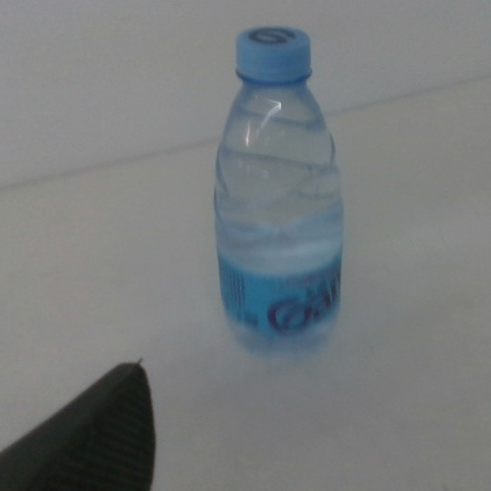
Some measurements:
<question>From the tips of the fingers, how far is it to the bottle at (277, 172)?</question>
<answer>16.9 centimeters</answer>
